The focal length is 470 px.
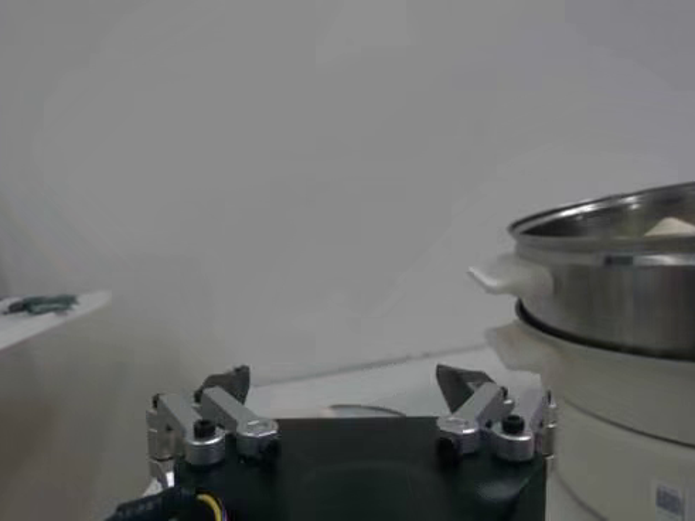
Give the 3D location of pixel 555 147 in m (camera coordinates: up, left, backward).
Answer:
(0.164, -0.302, -0.696)

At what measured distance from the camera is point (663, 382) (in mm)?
282

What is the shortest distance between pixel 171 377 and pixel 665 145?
2.732ft

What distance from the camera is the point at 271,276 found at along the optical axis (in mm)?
731

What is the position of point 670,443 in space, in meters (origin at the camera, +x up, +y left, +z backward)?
(-0.111, -0.195, -0.291)

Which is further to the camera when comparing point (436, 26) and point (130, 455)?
point (130, 455)

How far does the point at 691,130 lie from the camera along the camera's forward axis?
0.69m

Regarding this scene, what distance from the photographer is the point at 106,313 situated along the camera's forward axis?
0.74 metres

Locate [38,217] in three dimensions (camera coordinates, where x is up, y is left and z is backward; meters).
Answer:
(0.069, 0.498, -0.717)

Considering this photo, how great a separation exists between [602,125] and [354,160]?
1.177ft

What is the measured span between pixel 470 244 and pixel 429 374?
0.675ft

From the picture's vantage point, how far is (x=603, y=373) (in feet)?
1.02

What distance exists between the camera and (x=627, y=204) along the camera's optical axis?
486mm

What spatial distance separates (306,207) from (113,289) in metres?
0.34

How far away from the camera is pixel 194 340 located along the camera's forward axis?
29.40 inches

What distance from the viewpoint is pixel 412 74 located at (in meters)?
0.68

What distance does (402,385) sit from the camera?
25.95 inches

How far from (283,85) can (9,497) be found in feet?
2.83

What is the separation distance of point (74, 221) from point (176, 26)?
0.34 meters

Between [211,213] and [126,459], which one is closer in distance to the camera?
[211,213]

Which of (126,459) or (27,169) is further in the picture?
(126,459)
